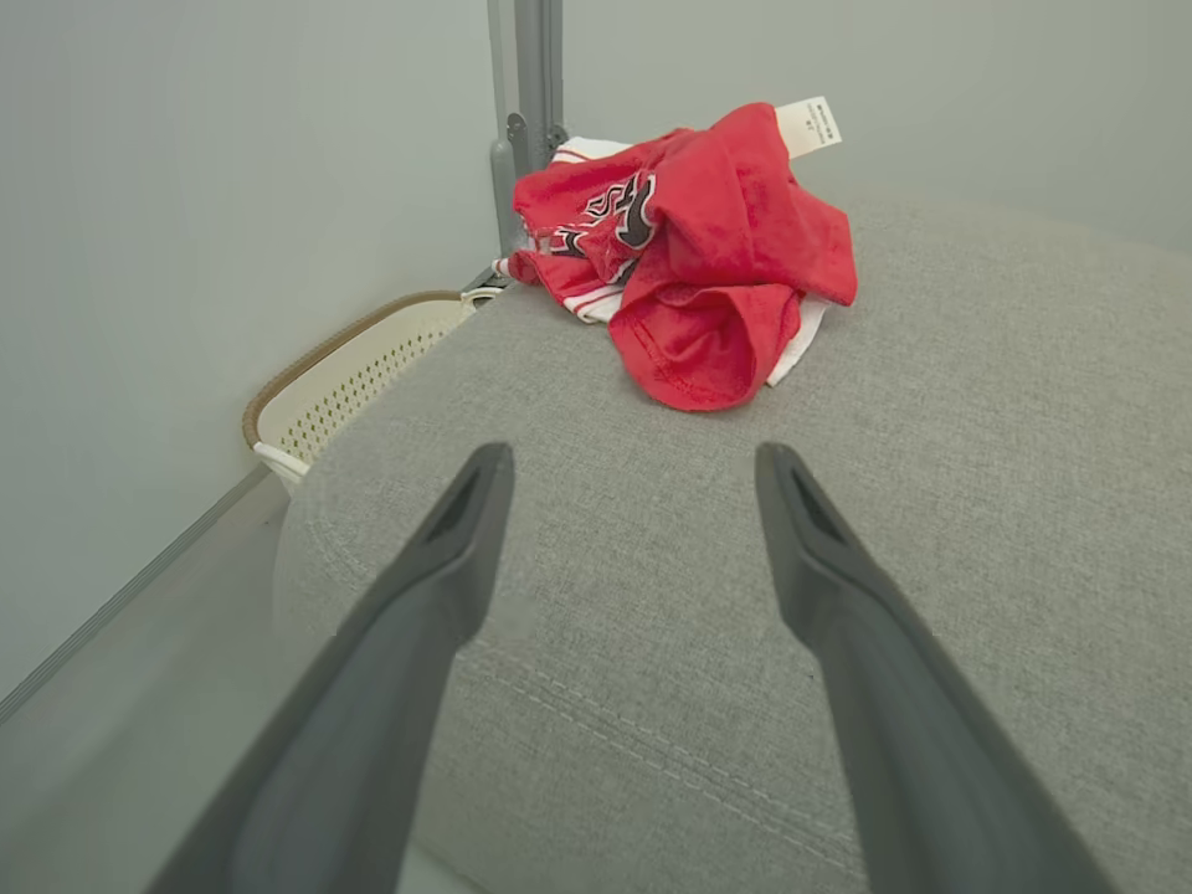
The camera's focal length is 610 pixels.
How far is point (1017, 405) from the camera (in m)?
0.272
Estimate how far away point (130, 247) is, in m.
0.427
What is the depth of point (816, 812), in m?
0.181
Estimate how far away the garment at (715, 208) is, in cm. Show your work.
Real span ≈ 12.0 cm
Endpoints: (608, 324), (782, 138)
Apparent span = sqrt((782 - 608)^2 + (324 - 138)^2) = 255 px
Distance from the camera = focal length * real span / apparent span = 610 * 12.0 / 255 = 28.7 cm
